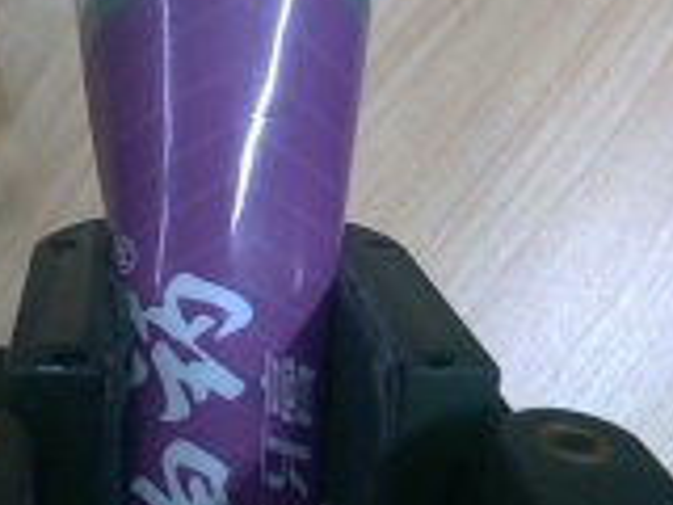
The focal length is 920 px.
Query: Depth-wise, the spot at pixel (65,157) or the spot at pixel (401,439): which comes first?
Result: spot at pixel (401,439)
Query: Is the spot at pixel (468,111) less than 10 centimetres away from where the picture was taken? Answer yes or no.
Result: No
Query: How far does the camera sit from the spot at pixel (586,490) (centimeters)?
Result: 7.1
Query: Need to know if the spot at pixel (460,23) is further from the camera than the spot at pixel (527,460). Answer yes or no.
Result: Yes
Query: Guess how far the spot at pixel (401,498) is from the lens. I need it in centimeters.
Result: 8.0
Query: Now find how far the spot at pixel (65,157) is from the spot at pixel (468,111). I need it in centimeters.
Result: 8.9
Query: Distance of the spot at pixel (401,498) relative to the spot at pixel (401,439) (centimeters)?
Result: 0.6
